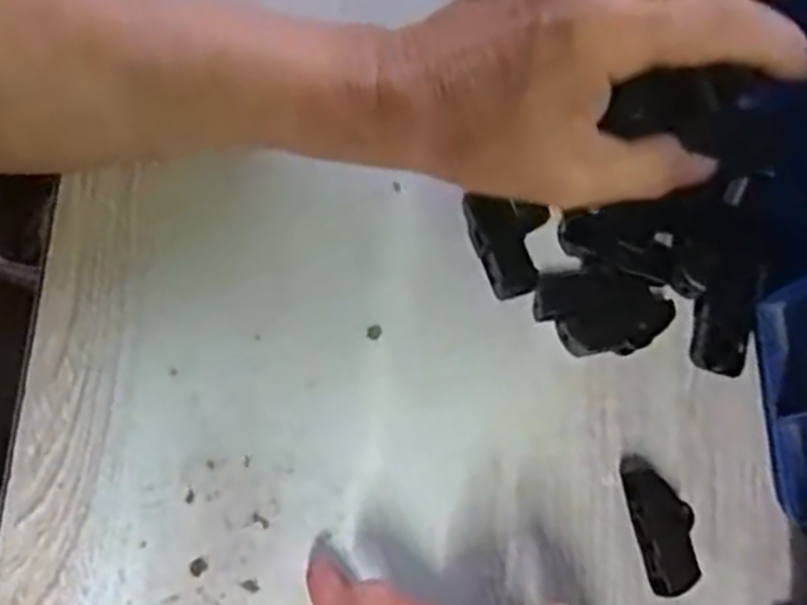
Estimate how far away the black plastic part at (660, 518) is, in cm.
33.0
